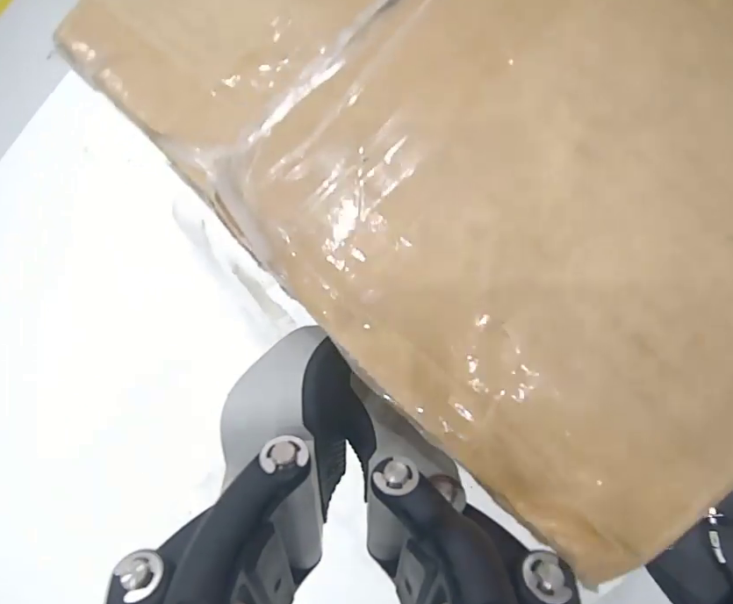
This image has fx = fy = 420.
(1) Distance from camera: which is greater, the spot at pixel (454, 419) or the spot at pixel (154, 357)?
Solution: the spot at pixel (154, 357)
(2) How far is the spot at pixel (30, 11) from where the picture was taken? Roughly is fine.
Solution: roughly 144 centimeters
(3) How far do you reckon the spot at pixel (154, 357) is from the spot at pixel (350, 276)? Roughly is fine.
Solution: roughly 27 centimeters
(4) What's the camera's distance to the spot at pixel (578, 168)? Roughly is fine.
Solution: roughly 9 centimeters
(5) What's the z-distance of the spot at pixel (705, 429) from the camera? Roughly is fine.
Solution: roughly 8 centimeters
